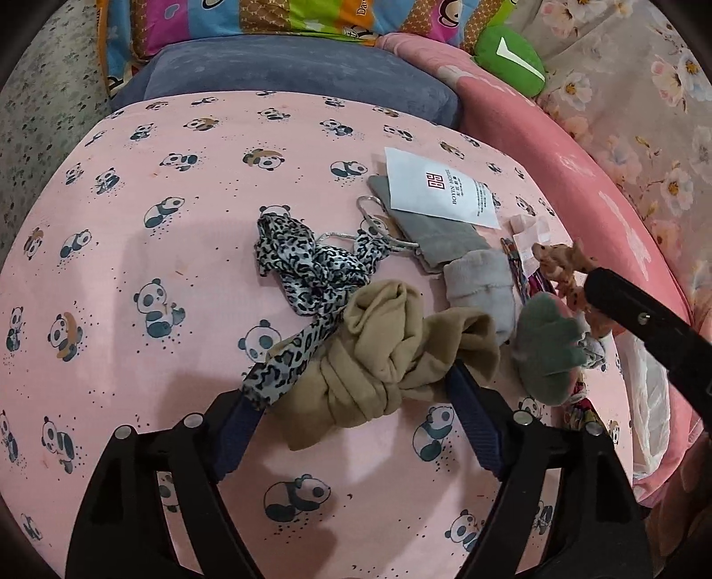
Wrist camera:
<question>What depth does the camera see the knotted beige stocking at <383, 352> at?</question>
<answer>10.0 cm</answer>
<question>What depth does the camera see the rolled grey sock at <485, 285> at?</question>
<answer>14.2 cm</answer>
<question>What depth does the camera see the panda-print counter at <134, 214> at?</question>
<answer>14.2 cm</answer>
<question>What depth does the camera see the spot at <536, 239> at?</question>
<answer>20.7 cm</answer>
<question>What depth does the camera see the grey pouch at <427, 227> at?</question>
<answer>19.1 cm</answer>
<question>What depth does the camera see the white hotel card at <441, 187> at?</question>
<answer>21.0 cm</answer>
